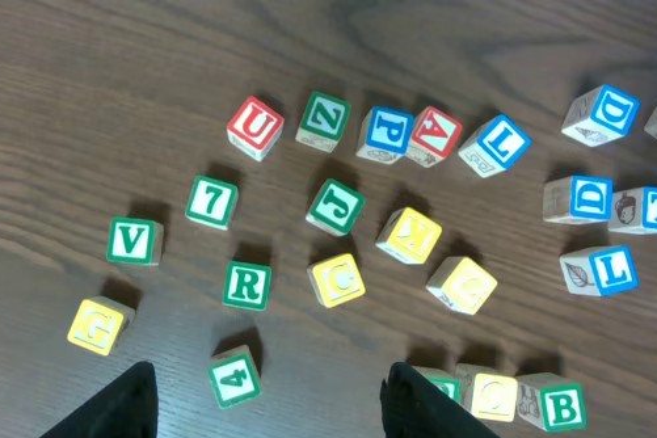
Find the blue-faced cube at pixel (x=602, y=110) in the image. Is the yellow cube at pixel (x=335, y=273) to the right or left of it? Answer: left
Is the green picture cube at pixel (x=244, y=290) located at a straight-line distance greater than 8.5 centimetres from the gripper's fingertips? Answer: yes
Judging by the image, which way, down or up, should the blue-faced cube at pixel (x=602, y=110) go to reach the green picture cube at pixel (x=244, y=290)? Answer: down
